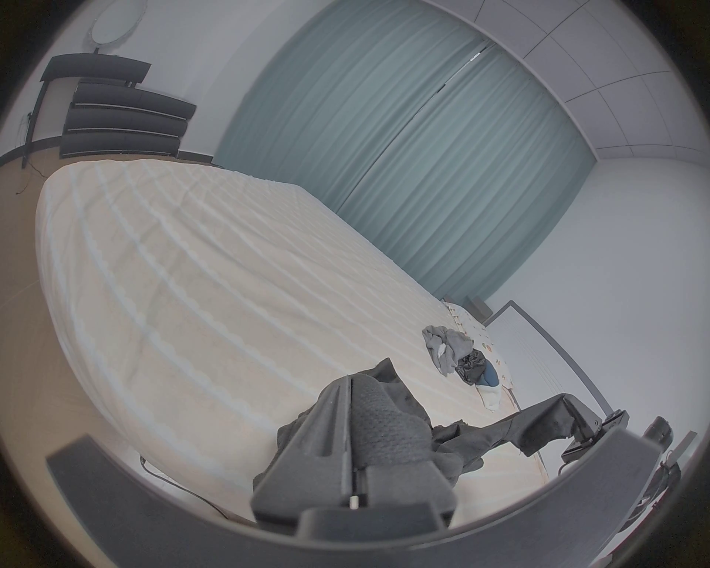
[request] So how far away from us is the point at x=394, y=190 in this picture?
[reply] Roughly 150.0 centimetres from the viewpoint.
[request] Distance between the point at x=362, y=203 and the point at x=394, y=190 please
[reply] Roughly 29.4 centimetres.
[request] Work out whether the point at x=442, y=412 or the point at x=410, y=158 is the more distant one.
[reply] The point at x=410, y=158 lies farther out.
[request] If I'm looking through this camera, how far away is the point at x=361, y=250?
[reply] Roughly 105.9 centimetres.
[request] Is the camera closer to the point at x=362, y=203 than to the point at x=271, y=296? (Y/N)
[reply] N
